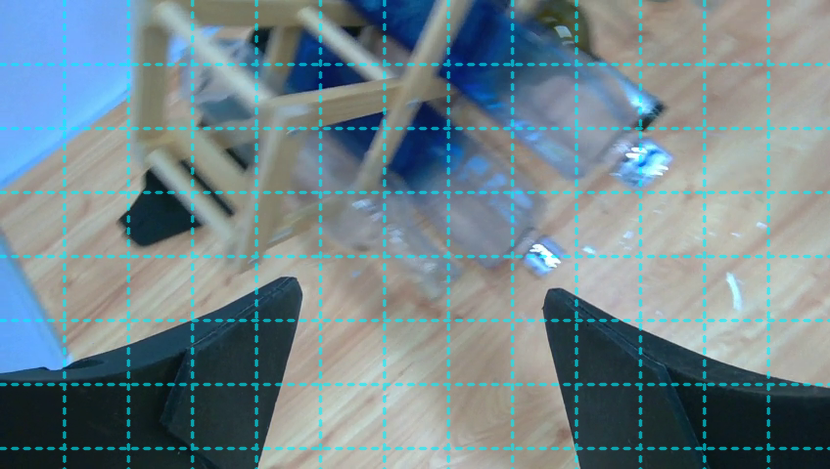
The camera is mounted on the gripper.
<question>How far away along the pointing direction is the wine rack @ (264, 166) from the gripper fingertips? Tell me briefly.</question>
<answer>89 mm.</answer>
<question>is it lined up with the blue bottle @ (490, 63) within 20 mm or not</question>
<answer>Nope.</answer>
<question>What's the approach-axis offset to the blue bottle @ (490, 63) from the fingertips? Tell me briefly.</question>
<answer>202 mm or so.</answer>
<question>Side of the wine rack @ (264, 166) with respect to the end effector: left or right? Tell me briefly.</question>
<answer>My answer: left.</answer>
